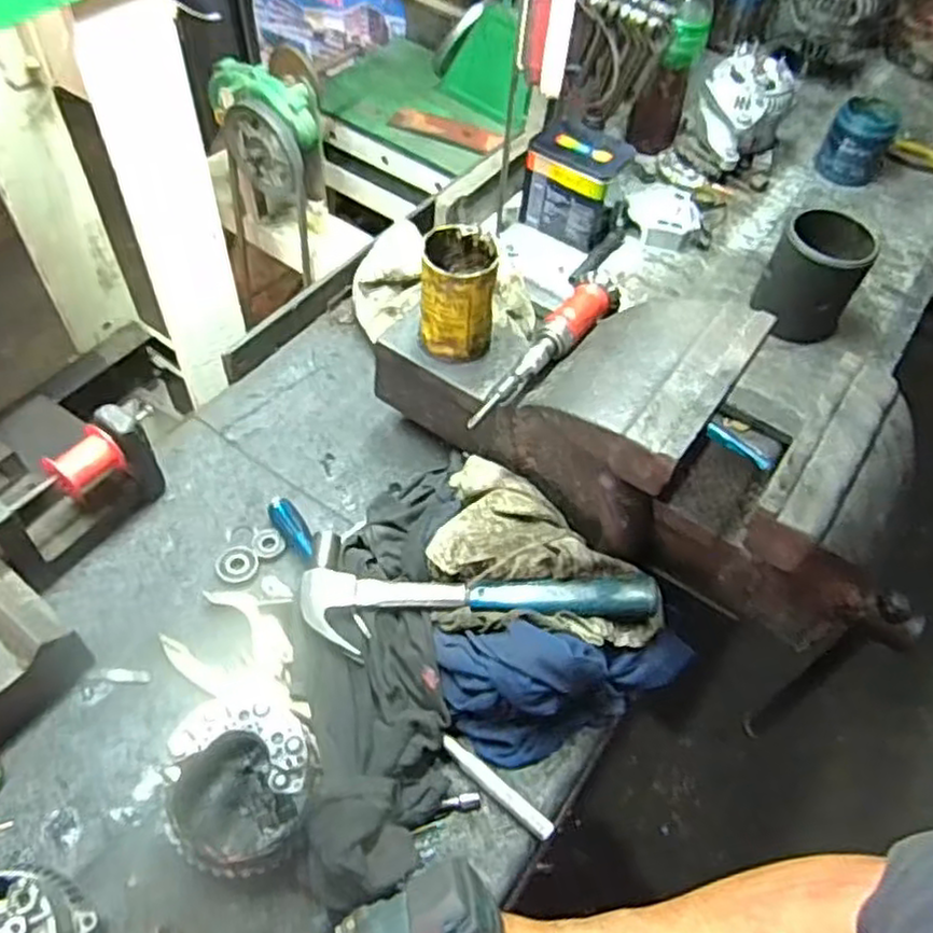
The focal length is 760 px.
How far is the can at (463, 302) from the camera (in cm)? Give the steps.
Edges: (463, 226), (450, 360)
Actual span: about 13.5 cm
Span in the image = sqrt((463 - 450)^2 + (360 - 226)^2) = 135 px
Depth = focal length * actual span / span in the image = 760 * 13.5 / 135 = 76.0 cm
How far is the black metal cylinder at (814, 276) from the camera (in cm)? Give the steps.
Edges: (844, 213), (781, 339)
Actual span: about 17.9 cm
Span in the image = sqrt((844 - 781)^2 + (339 - 213)^2) = 141 px
Depth = focal length * actual span / span in the image = 760 * 17.9 / 141 = 96.5 cm
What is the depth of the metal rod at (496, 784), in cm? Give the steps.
Edges: (443, 741), (551, 837)
Actual span: about 12.8 cm
Span in the image = sqrt((551 - 443)^2 + (837 - 741)^2) = 144 px
Depth = focal length * actual span / span in the image = 760 * 12.8 / 144 = 67.6 cm
